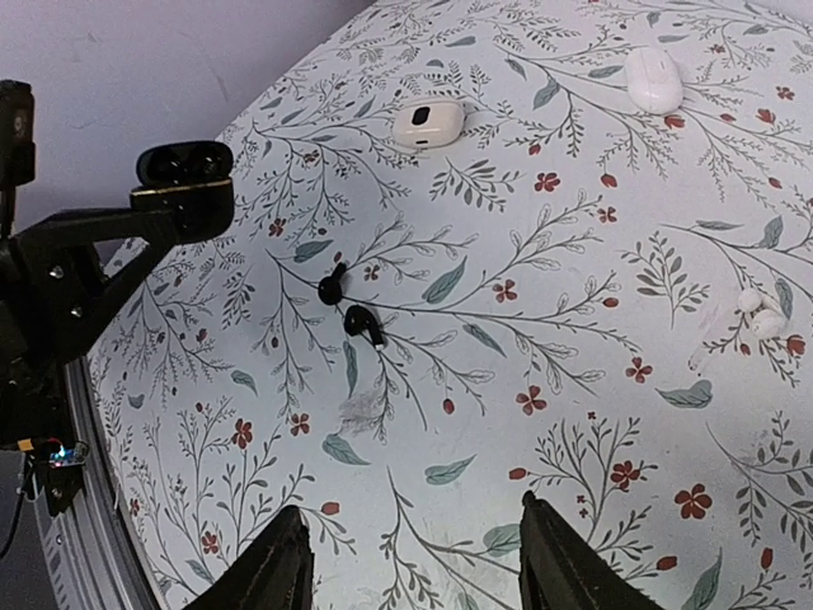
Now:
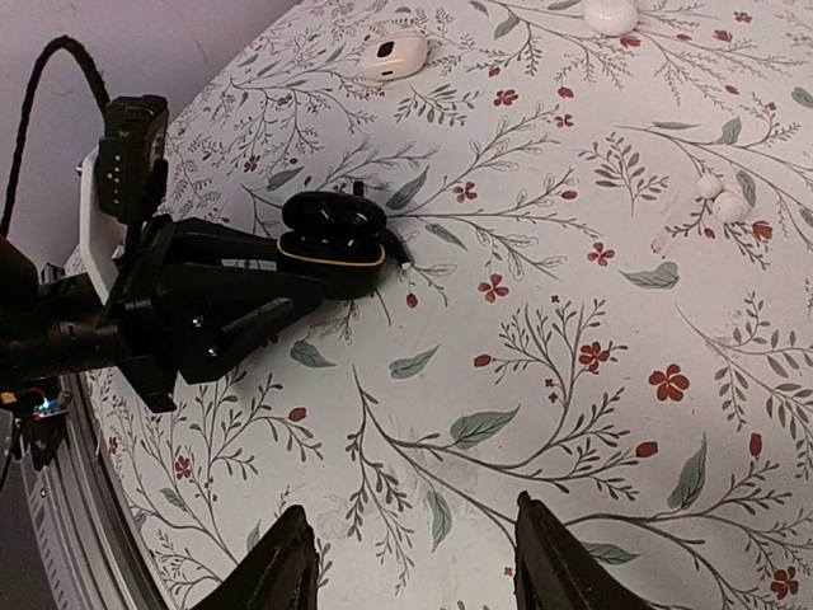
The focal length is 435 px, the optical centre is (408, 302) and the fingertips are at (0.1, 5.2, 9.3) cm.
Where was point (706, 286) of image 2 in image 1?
[738, 405]
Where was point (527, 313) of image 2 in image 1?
[564, 428]
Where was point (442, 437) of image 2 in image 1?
[475, 545]
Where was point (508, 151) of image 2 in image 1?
[550, 247]
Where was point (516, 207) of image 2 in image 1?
[556, 313]
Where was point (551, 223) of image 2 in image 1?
[592, 333]
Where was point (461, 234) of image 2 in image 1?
[500, 339]
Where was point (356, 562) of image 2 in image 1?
out of view
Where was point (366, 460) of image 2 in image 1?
[400, 560]
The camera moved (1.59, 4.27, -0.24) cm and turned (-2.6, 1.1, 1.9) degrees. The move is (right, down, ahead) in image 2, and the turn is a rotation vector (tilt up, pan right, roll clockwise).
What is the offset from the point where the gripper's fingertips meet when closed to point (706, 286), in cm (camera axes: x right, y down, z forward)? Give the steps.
In image 1: (738, 405)
Lens distortion: too large to triangulate
Estimated depth ≈ 16.4 cm
Right of the camera ≈ 13.4 cm
Down from the camera ≈ -0.7 cm
From the fingertips = (right, down, depth) - fingertips = (13.4, -0.7, 16.4) - (0.1, 5.2, 9.3) = (13.3, -5.9, 7.1) cm
Would closing now pinch that exact spot? no
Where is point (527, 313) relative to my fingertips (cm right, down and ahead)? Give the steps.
In image 1: (564, 428)
Lens distortion: too large to triangulate
Estimated depth ≈ 19.4 cm
Right of the camera ≈ 5.5 cm
Down from the camera ≈ 0.5 cm
From the fingertips = (right, down, depth) - fingertips = (5.5, 0.5, 19.4) - (0.1, 5.2, 9.3) = (5.4, -4.7, 10.1) cm
Would closing now pinch that exact spot? no
